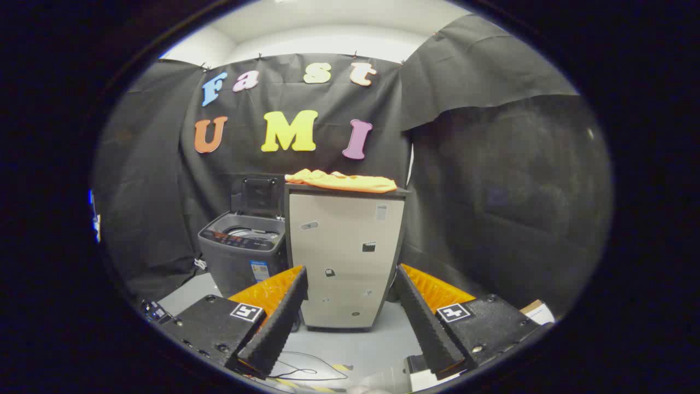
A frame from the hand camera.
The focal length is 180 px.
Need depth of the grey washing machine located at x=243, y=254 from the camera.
48.9 cm
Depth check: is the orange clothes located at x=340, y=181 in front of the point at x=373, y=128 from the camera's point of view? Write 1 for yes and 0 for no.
1
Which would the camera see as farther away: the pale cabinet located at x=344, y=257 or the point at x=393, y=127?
The point at x=393, y=127
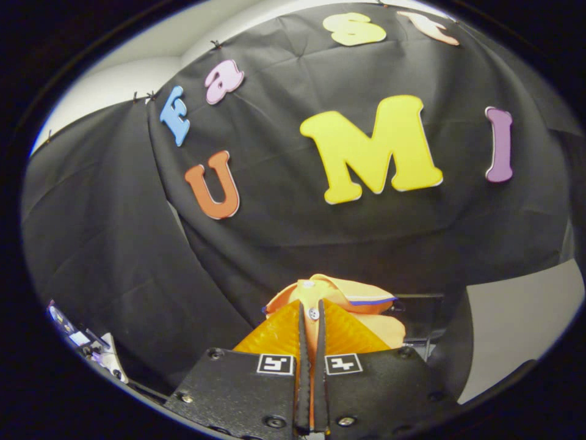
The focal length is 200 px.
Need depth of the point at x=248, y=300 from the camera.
103.5 cm
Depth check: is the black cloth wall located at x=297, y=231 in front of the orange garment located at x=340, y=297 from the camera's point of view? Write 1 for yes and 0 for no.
0
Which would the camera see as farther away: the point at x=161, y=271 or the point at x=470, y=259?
The point at x=161, y=271
